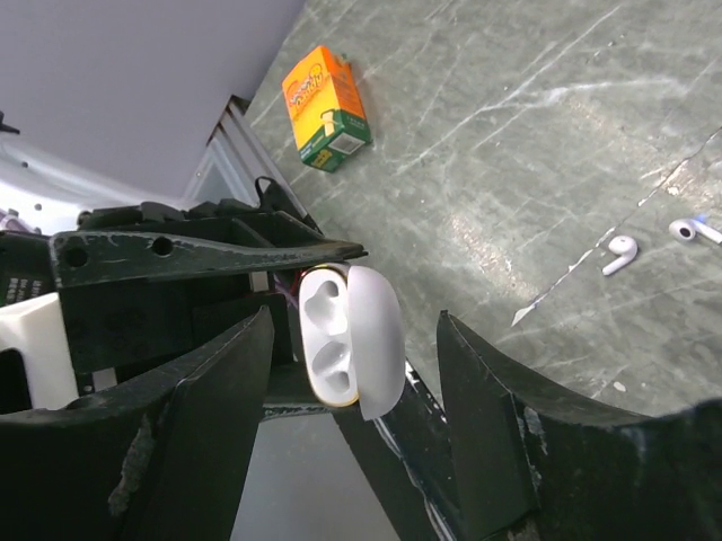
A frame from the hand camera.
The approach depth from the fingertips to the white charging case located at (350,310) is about 0.2 inches.
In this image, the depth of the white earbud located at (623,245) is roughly 12.3 inches.
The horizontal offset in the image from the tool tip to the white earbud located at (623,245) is 7.3 inches right.
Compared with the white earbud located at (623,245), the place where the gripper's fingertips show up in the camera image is lower.
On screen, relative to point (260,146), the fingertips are lower.
